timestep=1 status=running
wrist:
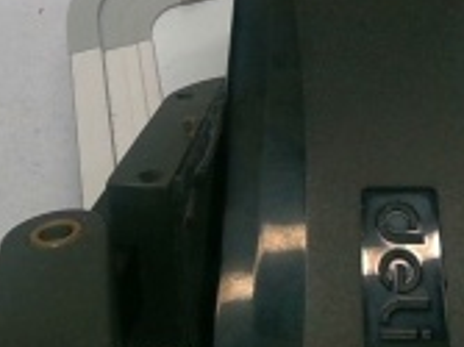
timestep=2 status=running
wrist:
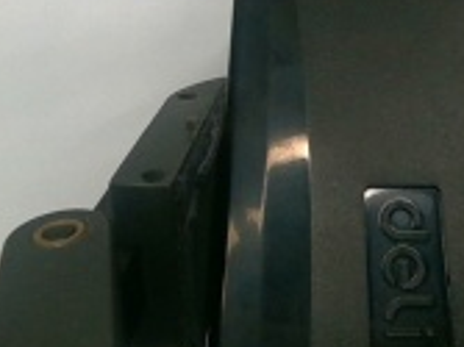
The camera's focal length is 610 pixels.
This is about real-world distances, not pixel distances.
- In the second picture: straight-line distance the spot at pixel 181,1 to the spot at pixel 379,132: 76 millimetres
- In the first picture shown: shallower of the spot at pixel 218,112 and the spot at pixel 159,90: the spot at pixel 218,112
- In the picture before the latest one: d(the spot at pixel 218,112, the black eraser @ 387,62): 26 millimetres
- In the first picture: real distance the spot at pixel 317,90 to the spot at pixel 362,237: 23 millimetres
